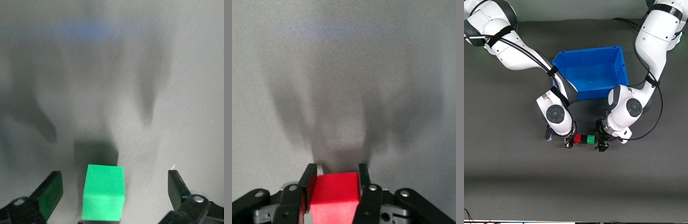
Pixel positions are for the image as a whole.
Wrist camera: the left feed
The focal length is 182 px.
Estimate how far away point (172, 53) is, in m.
0.141
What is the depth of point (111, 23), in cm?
12.5
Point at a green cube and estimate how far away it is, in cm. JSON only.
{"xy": [103, 191], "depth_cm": 15.3}
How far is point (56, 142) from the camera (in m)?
0.170
